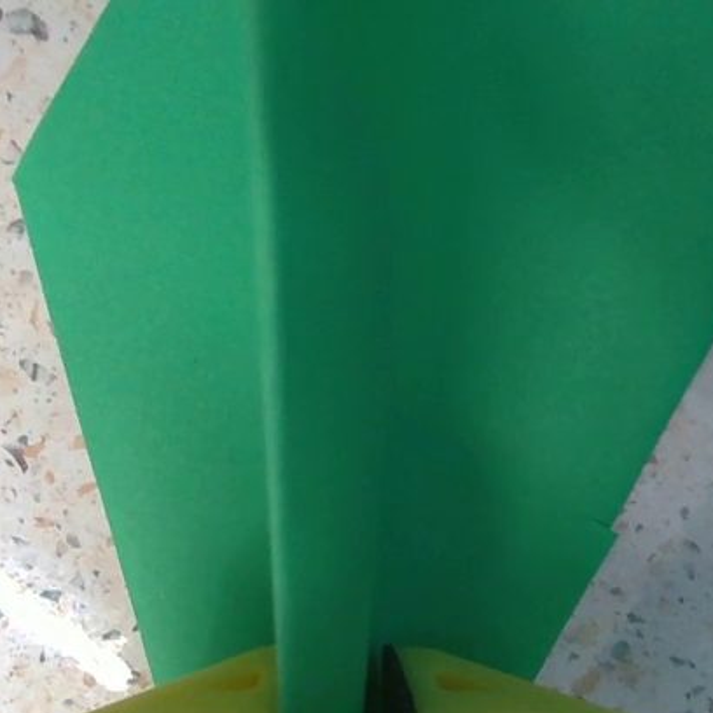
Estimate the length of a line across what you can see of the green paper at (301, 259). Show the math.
Physical size ≈ 9.4 cm
Opposite edges: (44, 119), (650, 450)
Size in pixels = √((650 − 44)² + (450 − 119)²) = 691 px
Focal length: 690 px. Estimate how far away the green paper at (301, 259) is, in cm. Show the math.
Depth = focal length × physical size / size in pixels = 690 × 9.4 / 691 = 9.4 cm
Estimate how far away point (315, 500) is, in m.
0.09
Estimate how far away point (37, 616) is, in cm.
9.5
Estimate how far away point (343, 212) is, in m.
0.09
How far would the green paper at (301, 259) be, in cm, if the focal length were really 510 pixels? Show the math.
Depth = focal length × physical size / size in pixels = 510 × 9.4 / 691 = 6.9 cm
